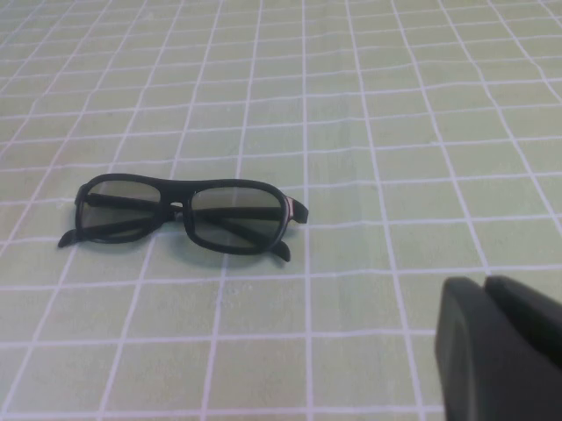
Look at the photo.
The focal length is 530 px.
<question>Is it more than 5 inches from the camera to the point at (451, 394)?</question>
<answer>No</answer>
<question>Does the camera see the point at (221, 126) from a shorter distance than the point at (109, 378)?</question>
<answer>No</answer>
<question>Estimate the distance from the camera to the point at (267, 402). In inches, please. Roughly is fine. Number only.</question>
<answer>10</answer>
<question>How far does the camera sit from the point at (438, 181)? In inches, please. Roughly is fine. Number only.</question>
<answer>14</answer>
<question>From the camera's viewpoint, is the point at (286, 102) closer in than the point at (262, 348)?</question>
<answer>No</answer>
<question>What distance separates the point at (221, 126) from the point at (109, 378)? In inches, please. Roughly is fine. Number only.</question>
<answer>9</answer>
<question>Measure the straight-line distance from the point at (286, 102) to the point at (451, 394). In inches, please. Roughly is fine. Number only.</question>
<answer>16</answer>
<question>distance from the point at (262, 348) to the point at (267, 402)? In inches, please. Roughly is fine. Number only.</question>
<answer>1</answer>
